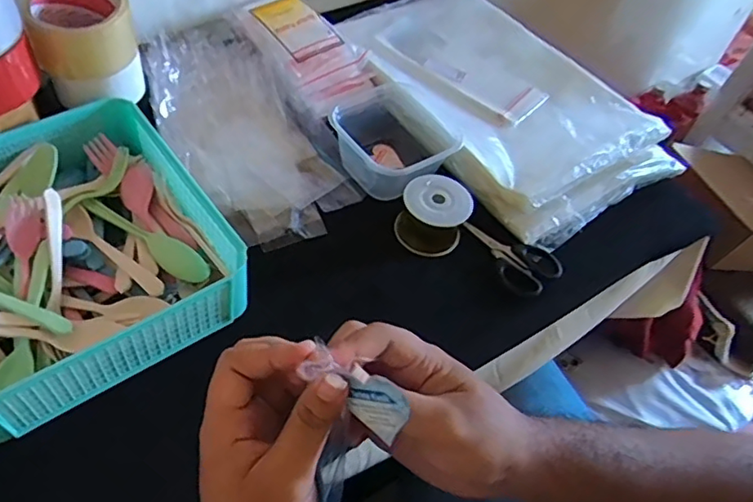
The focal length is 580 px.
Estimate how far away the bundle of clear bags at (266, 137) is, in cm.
62.9
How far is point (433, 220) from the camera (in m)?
0.548
